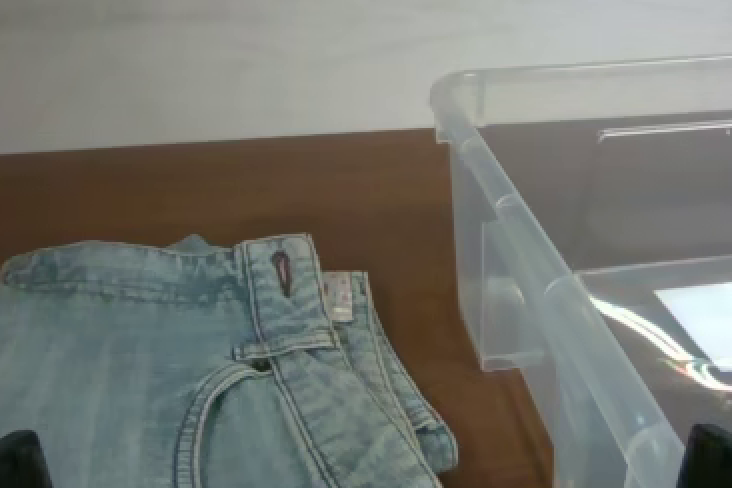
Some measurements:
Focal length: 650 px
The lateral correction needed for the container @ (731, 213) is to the right.
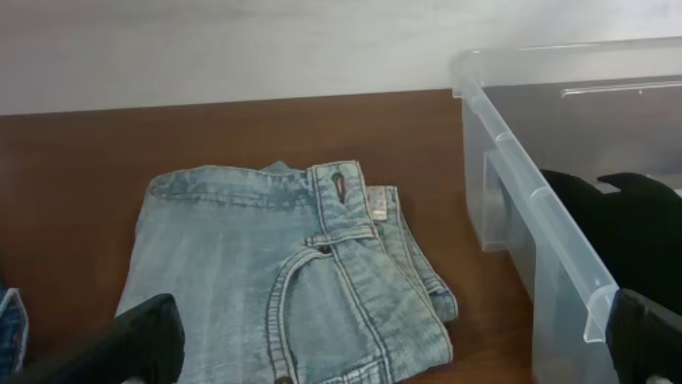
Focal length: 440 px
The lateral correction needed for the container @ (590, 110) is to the right.
